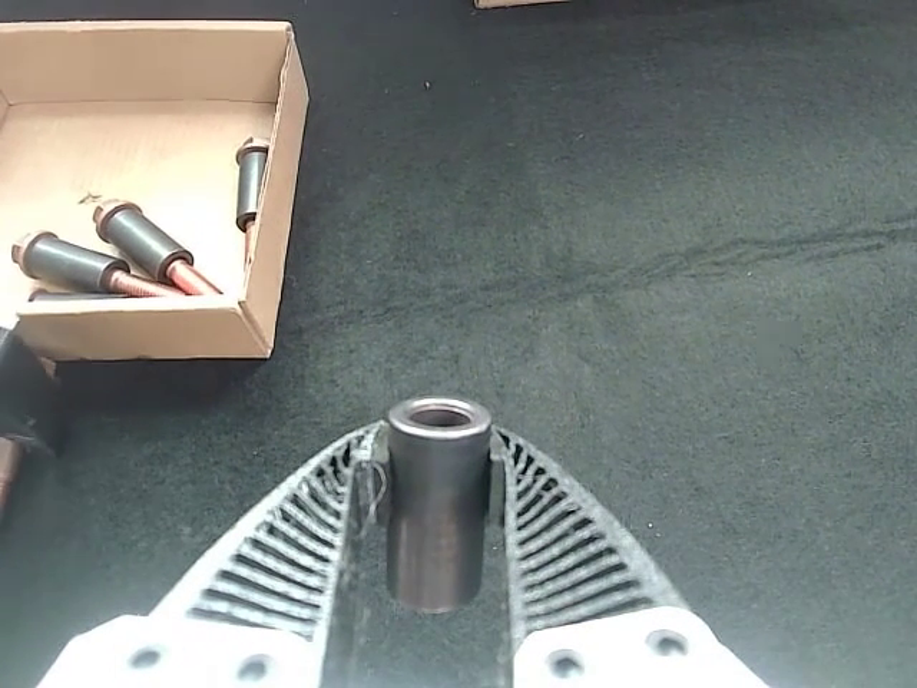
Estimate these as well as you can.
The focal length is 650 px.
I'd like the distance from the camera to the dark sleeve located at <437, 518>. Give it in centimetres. It's about 12 centimetres away.
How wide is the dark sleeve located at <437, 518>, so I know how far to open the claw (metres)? It's about 0.02 metres across.
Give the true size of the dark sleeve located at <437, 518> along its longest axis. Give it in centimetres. About 4 centimetres.
